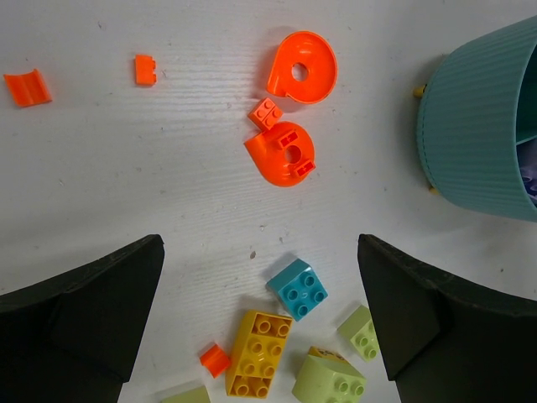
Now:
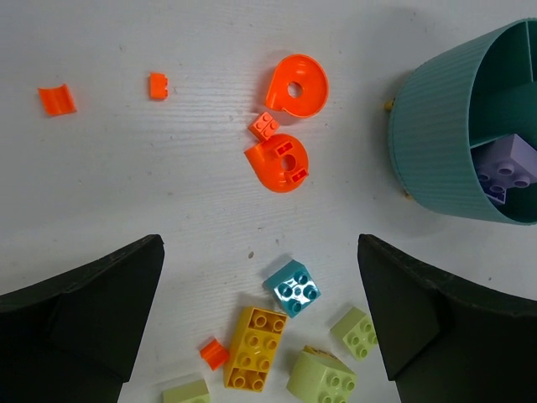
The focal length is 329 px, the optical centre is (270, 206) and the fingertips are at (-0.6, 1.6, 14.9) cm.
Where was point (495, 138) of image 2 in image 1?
out of view
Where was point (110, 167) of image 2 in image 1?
[94, 163]
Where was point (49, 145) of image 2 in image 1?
[22, 140]
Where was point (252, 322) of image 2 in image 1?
[255, 328]
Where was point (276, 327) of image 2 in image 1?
[281, 332]
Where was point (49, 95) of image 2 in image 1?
[18, 82]
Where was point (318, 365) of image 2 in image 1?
[325, 370]
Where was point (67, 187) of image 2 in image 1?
[46, 187]
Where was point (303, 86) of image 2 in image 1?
[309, 68]
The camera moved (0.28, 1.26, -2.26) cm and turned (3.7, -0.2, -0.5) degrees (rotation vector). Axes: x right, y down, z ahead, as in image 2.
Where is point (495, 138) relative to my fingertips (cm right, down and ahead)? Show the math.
In image 1: out of view, so can't triangulate
Depth ≈ 22.2 cm
Right of the camera ≈ 15.4 cm
Down from the camera ≈ -4.6 cm
Offset = (right, down, depth) − fingertips = (15.4, -4.6, 22.2) − (-0.6, 1.6, 14.9) = (16.0, -6.2, 7.3) cm
Would the fingertips close on that exact spot? no
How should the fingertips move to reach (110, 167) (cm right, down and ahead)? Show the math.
In image 1: (94, 163)
Lens distortion: small
Corrected for the turn = (94, 163) rotated by (-3.7, 0.2, 0.5) degrees = (97, 183)
Disparity in y = 183 − 167 = 16 px
Pixels from centre = 183 − 206 = -23 px
Depth = (focal length × move down − pixels from centre × move ahead) / disparity = (329 × 1.26 − (-23) × (-2.26)) / 16 = (414.54 − 51.98) / 16 = 362.56 / 16 = 22.7 cm
Right of the camera ≈ -11.2 cm
Down from the camera ≈ -2.7 cm
Offset = (right, down, depth) − fingertips = (-11.2, -2.7, 22.7) − (-0.6, 1.6, 14.9) = (-10.6, -4.3, 7.8) cm
Would the fingertips close on that exact spot? no
